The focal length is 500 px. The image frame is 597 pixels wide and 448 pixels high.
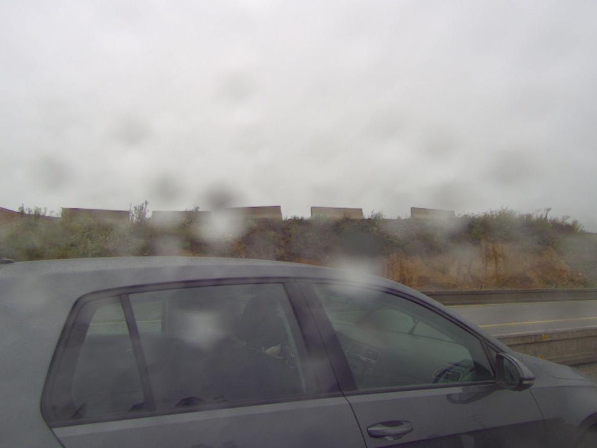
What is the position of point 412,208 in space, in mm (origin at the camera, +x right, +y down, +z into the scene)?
(7305, -966, 34015)

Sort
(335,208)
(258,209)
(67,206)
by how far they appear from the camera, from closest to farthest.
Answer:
(67,206) < (258,209) < (335,208)

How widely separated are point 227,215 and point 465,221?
1475 centimetres

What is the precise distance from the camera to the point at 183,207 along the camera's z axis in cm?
2644

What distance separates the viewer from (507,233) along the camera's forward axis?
107 feet

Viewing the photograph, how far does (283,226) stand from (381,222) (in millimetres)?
6175

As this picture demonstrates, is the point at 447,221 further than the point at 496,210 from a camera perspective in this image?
No

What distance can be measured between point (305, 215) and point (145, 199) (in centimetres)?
996

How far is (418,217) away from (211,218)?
12.6 meters

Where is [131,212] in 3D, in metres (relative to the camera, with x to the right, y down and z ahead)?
(-7.76, -0.53, 22.86)

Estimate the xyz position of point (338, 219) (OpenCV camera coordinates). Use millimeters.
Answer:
(2254, -231, 29838)

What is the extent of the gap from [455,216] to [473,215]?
1.55 metres

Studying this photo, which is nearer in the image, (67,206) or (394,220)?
(67,206)

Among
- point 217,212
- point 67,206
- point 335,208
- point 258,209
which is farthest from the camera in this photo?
point 335,208

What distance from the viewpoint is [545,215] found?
116ft

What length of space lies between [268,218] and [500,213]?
15498 millimetres

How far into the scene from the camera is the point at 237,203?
2945 centimetres

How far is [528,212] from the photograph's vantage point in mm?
35039

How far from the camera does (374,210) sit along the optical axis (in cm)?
3234

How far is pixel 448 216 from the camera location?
107ft

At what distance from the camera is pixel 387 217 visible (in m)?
31.1

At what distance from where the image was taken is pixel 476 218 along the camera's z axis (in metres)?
32.5
